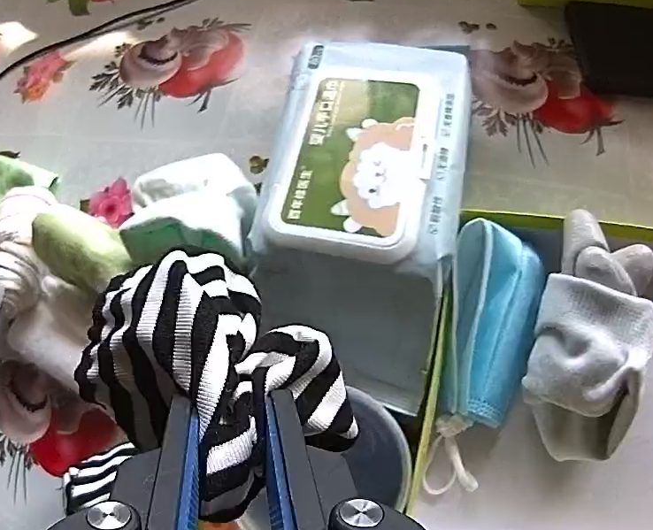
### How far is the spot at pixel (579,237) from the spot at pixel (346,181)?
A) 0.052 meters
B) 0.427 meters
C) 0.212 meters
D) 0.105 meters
D

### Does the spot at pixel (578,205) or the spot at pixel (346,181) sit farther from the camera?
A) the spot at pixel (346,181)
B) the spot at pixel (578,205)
B

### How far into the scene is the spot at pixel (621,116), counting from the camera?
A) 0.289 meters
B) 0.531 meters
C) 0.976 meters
A

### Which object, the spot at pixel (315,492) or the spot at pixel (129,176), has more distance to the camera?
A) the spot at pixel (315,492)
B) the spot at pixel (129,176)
B

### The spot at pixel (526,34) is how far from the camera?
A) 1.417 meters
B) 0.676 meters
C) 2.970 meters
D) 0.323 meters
D

